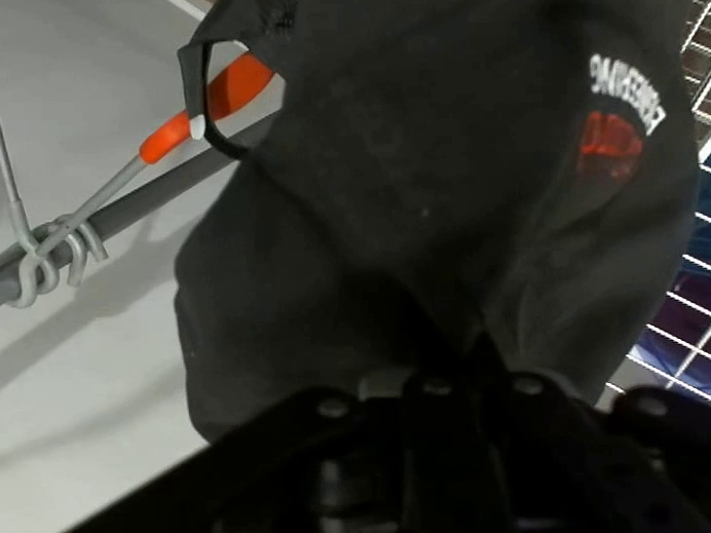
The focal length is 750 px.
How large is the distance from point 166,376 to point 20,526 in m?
0.230

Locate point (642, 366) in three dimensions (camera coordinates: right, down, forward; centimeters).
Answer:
(28.9, 10.1, 77.8)

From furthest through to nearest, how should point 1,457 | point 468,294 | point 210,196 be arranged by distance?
point 210,196, point 1,457, point 468,294

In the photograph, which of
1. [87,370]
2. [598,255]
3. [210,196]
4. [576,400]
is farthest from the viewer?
[210,196]

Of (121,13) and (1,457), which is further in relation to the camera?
(121,13)

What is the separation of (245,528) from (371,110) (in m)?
0.090

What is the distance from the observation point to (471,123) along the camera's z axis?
6.02 inches

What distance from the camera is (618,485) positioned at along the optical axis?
9.6cm

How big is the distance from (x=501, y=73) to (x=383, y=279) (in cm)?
4.7

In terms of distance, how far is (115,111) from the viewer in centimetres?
115.4

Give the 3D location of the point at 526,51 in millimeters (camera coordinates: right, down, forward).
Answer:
(34, -43, 154)

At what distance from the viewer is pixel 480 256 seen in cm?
15.0

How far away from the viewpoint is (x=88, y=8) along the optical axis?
1.395m

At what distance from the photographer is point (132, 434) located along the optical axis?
706 millimetres

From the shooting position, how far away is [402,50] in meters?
0.157

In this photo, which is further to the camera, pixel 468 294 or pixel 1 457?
pixel 1 457

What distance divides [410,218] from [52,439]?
0.607 meters

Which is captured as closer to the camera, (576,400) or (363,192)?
(576,400)

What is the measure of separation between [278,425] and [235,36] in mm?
349

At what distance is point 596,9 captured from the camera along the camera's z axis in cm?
15.6

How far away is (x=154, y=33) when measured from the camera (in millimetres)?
1451

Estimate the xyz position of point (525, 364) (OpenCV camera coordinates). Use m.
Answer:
(0.036, 0.021, 0.160)

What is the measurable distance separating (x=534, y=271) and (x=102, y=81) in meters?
1.177
